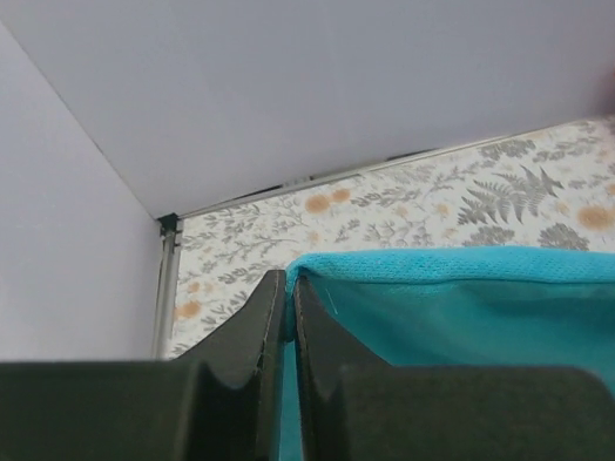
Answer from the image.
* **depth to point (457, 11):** 60.0 centimetres
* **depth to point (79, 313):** 53.5 centimetres
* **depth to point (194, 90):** 63.9 centimetres
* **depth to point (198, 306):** 67.7 centimetres
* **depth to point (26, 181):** 49.6 centimetres
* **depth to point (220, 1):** 55.4 centimetres
